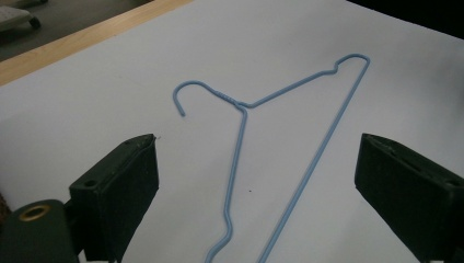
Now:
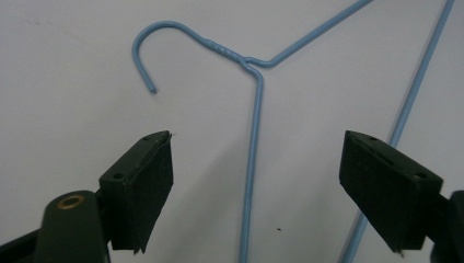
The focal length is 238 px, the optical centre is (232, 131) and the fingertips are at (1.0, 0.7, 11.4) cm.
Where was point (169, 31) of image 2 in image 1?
[194, 86]
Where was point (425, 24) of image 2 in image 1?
[342, 94]
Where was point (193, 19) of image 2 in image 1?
[209, 80]
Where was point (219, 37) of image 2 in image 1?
[224, 91]
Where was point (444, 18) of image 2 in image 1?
[353, 91]
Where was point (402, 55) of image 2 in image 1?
[329, 108]
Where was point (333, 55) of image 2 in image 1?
[289, 104]
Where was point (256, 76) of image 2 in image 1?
[243, 111]
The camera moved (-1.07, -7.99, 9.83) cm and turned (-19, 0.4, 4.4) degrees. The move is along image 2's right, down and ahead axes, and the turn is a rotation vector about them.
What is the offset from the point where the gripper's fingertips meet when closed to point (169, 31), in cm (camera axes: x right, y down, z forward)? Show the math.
Match in image 1: (194, 86)
Lens distortion: small
With the camera's turn undone = (194, 86) rotated by (19, -0.4, -4.4) degrees = (180, -1)
Disparity in y = -1 - 31 = -32 px
Pixels from centre = -1 - 131 = -132 px
Depth = (focal length * move down - pixels from centre * move ahead) / disparity = (238 * (-7.99) - (-132) * 9.83) / (-32) = (-1901.62 - (-1297.56)) / (-32) = -604.06 / (-32) = 18.9 cm
Right of the camera = (x - centre x) * depth / focal length = (169 - 232) * 18.9 / 238 = -5.0 cm
Down from the camera = (y - centre y) * depth / focal length = (31 - 131) * 18.9 / 238 = -7.9 cm
From the fingertips = (right, down, depth) - fingertips = (-5.0, -7.9, 18.9) - (1.0, 0.7, 11.4) = (-6.0, -8.6, 7.5) cm
Would the fingertips close on that exact spot? no
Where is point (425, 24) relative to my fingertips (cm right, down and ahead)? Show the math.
Match in image 1: (342, 94)
Lens distortion: small
With the camera's turn undone = (342, 94) rotated by (19, -0.4, -4.4) degrees = (347, -4)
Disparity in x = 347 - 425 = -78 px
Pixels from centre = 347 - 232 = 115 px
Depth = (focal length * move right - pixels from centre * move ahead) / disparity = (238 * (-1.07) - 115 * 9.83) / (-78) = (-254.66 - 1130.45) / (-78) = -1385.11 / (-78) = 17.8 cm
Right of the camera ~ 14.6 cm
Down from the camera ~ -8.0 cm
From the fingertips = (right, down, depth) - fingertips = (14.6, -8.0, 17.8) - (1.0, 0.7, 11.4) = (13.6, -8.7, 6.4) cm
Would the fingertips close on that exact spot? no
